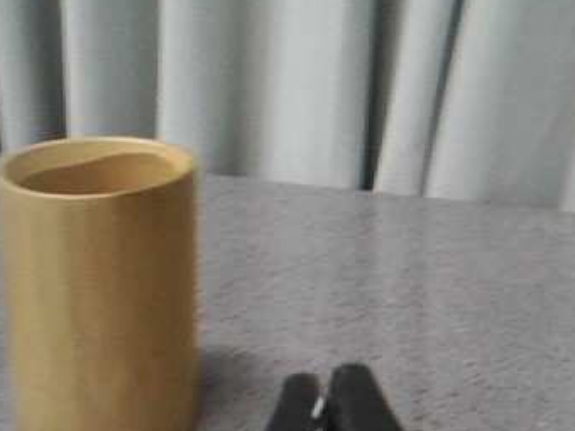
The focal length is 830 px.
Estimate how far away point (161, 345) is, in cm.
33.9
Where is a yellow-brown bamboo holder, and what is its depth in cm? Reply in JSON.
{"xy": [97, 212], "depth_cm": 30.9}
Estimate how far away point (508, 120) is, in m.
0.685
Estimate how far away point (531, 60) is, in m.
0.671
